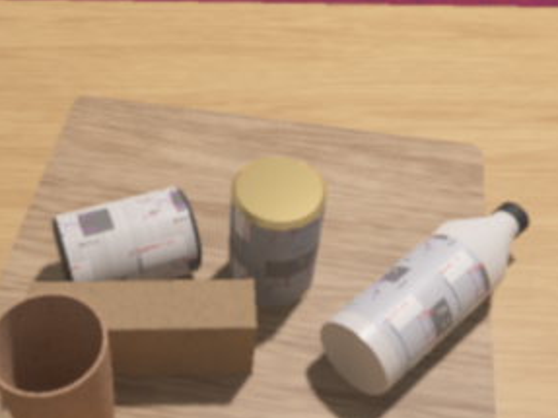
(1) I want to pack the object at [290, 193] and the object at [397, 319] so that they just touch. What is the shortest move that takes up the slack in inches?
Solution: 1.7
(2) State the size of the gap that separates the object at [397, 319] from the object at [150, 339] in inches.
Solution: 2.0
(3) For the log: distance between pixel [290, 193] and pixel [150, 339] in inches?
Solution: 6.0
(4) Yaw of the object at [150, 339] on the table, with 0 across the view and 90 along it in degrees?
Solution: 4
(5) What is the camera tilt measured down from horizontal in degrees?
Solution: 49
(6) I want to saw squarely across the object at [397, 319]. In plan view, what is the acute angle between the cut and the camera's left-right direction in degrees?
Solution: 41
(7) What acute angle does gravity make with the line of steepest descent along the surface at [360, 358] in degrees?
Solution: 0
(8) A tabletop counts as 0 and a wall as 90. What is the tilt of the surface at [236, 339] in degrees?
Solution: 90
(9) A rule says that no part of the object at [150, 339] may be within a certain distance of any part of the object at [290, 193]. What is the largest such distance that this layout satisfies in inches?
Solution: 0.8
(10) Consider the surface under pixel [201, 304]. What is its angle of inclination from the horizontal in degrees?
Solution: 0
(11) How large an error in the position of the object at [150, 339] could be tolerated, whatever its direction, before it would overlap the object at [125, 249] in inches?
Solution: 0.3
